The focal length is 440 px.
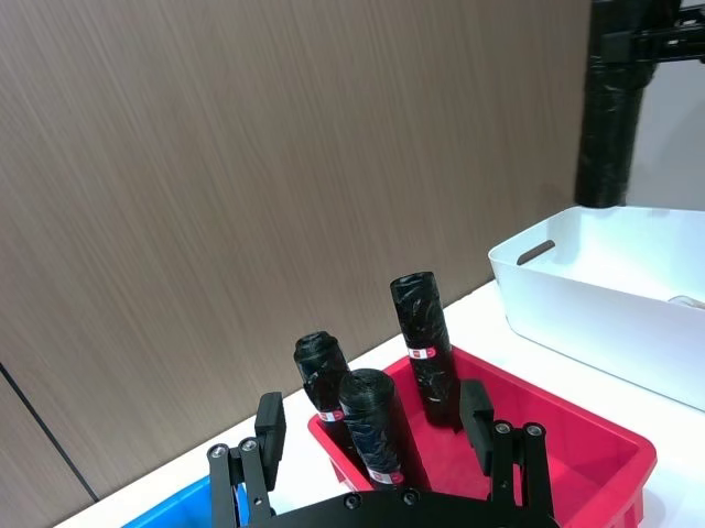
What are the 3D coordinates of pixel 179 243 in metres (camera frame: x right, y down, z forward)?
(-0.204, -0.016, 0.504)

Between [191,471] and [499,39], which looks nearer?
[191,471]

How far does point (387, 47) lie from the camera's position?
57.6 centimetres

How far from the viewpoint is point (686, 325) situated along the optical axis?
0.354 m

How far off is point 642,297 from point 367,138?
14.67 inches

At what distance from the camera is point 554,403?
1.185 feet

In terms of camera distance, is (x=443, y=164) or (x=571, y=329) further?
(x=443, y=164)

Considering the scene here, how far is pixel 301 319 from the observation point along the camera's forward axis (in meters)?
0.592

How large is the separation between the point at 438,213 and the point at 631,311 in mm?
320

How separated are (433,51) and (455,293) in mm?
368

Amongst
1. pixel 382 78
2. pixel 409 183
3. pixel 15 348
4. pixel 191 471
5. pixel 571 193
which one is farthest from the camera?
pixel 571 193

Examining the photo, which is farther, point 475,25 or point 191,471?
point 475,25

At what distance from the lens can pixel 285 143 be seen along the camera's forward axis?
1.770 feet

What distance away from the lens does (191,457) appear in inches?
21.35

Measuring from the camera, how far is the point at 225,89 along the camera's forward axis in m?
0.496

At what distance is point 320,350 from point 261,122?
0.966ft

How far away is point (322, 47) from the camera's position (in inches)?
21.17

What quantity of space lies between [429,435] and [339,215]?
0.972 ft

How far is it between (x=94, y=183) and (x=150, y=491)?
35.8 centimetres

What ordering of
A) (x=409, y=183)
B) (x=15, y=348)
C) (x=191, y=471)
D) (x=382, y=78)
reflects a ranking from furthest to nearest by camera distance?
(x=409, y=183) > (x=382, y=78) > (x=191, y=471) > (x=15, y=348)

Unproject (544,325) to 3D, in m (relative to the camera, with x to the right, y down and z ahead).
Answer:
(0.227, 0.081, 0.516)

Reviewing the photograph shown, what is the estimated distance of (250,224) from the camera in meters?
0.537

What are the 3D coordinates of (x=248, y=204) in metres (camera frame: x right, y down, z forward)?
(-0.130, -0.066, 0.531)
